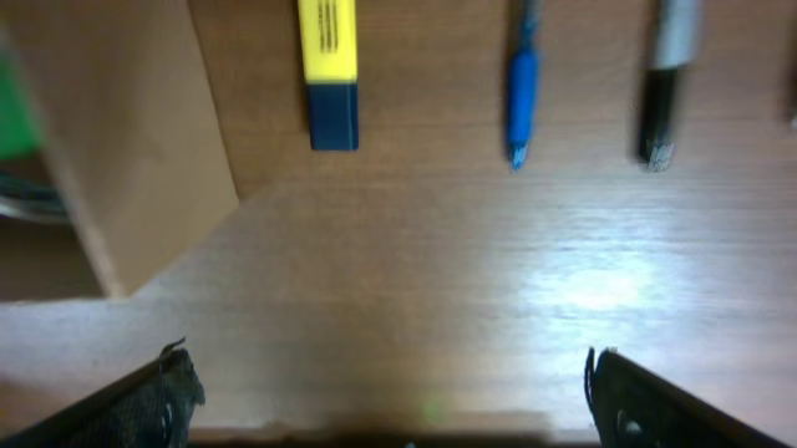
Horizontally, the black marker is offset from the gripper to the right.
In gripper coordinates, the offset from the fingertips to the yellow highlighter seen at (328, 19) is 3 cm to the left, 8 cm up and 13 cm forward.
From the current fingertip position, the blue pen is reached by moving 6 cm to the right, 6 cm up and 13 cm forward.
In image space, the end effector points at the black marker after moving up.
